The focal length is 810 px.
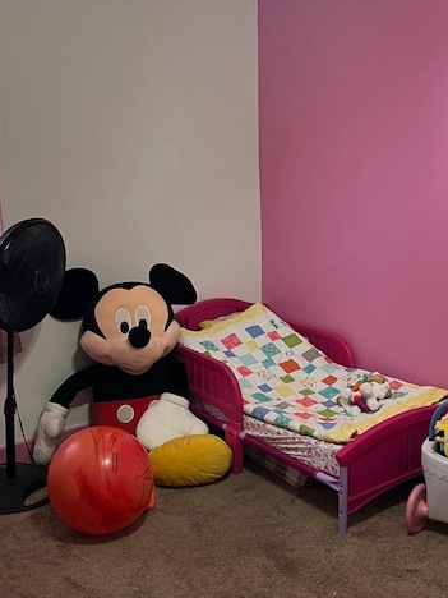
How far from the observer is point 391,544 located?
2.97 metres

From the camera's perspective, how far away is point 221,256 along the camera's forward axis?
415 cm

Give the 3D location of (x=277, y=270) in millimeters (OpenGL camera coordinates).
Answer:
(282, 154, -4228)

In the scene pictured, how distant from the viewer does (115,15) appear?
3563 millimetres

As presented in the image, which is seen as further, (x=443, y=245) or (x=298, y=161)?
(x=298, y=161)

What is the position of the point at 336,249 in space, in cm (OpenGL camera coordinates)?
(54, 24, -386)

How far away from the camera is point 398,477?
321 cm

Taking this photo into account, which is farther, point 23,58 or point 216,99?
point 216,99

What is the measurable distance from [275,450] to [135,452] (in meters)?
0.60

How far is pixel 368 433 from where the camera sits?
9.91ft

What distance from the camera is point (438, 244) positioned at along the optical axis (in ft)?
11.0

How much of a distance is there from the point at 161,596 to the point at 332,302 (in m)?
1.72

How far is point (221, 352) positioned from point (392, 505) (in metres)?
1.03

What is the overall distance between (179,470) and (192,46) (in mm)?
1979

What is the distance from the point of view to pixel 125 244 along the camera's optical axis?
3.79m

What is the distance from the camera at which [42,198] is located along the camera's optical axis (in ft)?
11.5

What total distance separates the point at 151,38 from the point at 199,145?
0.57m

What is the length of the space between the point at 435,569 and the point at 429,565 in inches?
1.1

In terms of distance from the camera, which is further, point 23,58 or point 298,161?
point 298,161

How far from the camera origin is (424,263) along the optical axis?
3.44m

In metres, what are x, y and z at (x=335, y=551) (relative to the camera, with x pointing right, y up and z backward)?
(0.39, -0.89, -2.94)
